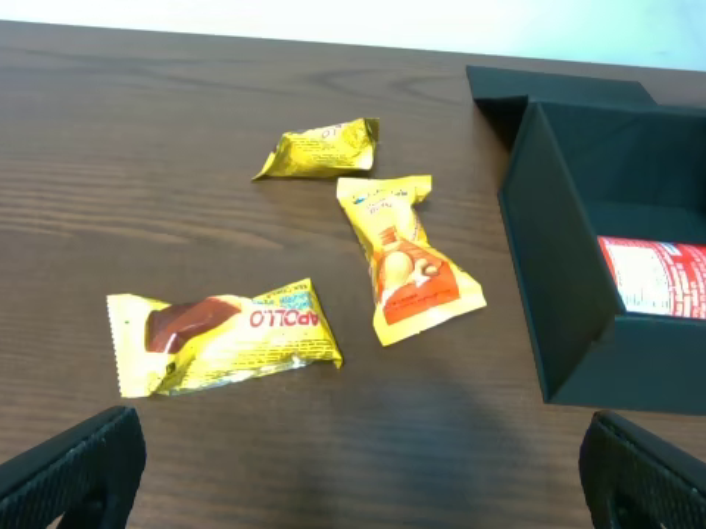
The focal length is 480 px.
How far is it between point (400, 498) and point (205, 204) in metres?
0.237

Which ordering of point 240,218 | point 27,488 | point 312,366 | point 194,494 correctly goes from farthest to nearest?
point 240,218
point 312,366
point 194,494
point 27,488

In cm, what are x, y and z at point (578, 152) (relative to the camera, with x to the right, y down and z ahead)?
(16.3, -8.1, 34.1)

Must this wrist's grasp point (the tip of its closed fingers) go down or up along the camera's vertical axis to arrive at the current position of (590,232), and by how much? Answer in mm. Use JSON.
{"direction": "up", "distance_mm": 49}

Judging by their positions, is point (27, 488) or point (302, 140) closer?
point (27, 488)

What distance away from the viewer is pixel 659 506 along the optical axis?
0.071 metres

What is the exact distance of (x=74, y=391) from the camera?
240mm

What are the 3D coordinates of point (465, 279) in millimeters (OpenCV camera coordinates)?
(65, 9, 274)

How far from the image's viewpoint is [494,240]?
33.6 cm

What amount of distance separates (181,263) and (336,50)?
0.358m

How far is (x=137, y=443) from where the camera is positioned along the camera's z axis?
96 mm

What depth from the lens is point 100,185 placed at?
354 millimetres

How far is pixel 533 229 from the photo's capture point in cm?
29.4

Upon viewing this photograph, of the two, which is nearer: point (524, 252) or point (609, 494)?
point (609, 494)

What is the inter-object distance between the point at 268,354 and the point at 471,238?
6.63 inches

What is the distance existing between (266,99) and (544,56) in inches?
13.79

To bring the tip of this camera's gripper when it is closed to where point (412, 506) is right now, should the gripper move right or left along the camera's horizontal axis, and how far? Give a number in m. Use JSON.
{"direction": "right", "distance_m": 0.026}

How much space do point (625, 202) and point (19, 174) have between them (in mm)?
466

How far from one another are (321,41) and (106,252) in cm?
38.4

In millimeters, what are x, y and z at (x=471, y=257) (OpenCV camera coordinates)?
(80, -5, 323)

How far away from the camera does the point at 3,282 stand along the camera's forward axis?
0.938 feet

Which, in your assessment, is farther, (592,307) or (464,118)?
(464,118)

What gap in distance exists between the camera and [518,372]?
26.1cm

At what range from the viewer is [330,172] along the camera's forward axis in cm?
36.9

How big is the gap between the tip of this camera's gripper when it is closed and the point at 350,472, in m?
0.139

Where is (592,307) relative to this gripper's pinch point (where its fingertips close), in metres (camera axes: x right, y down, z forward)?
(0.107, -0.015, 0.116)

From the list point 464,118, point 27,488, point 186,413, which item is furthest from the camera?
point 464,118
